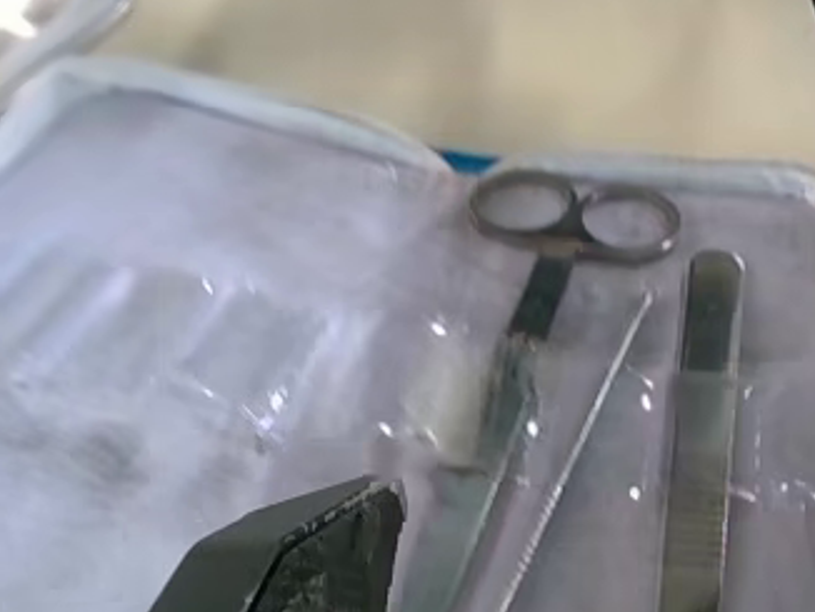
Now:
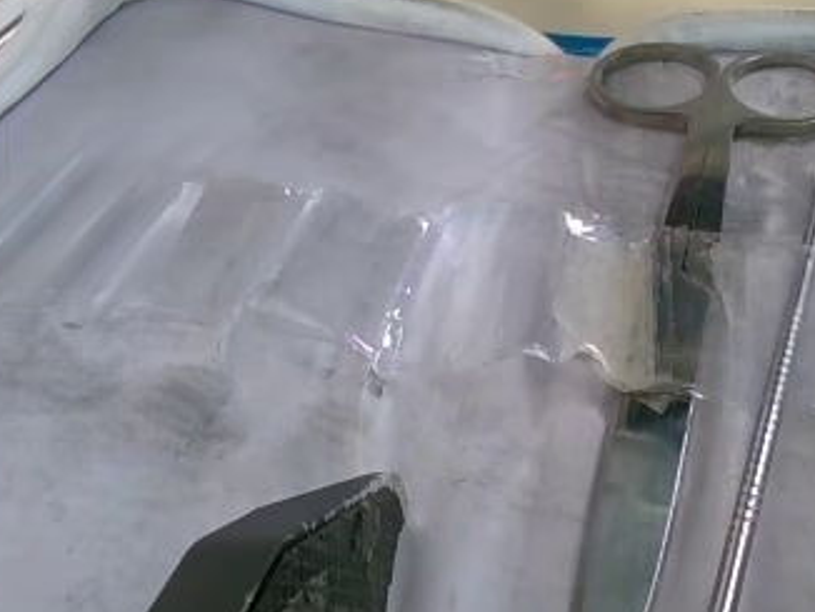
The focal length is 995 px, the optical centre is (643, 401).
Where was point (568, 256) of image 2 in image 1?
[424, 353]
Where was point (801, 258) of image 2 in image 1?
[605, 368]
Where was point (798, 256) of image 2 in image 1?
[604, 365]
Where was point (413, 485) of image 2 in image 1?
hidden
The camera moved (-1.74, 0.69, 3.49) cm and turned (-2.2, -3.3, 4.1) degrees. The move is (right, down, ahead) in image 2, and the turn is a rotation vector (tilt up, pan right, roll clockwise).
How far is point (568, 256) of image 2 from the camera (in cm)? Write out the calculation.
In image 1: (424, 353)
Lens distortion: small
Without the rotation = (424, 353) rotated by (2.2, 3.3, -4.1) degrees = (479, 329)
Disparity in x = 479 - 568 = -89 px
Pixels from centre = 479 - 643 = -164 px
Depth = (focal length * move right - pixels from centre * move ahead) / disparity = (995 * (-1.74) - (-164) * 3.49) / (-89) = (-1731.3 - (-572.36)) / (-89) = -1158.94 / (-89) = 13.0 cm
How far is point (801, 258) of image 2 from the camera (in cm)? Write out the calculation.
In image 1: (605, 368)
Lens distortion: small
Without the rotation = (605, 368) rotated by (2.2, 3.3, -4.1) degrees = (659, 330)
Disparity in x = 659 - 801 = -142 px
Pixels from centre = 659 - 643 = 16 px
Depth = (focal length * move right - pixels from centre * move ahead) / disparity = (995 * (-1.74) - 16 * 3.49) / (-142) = (-1731.3 - 55.84) / (-142) = -1787.14 / (-142) = 12.6 cm
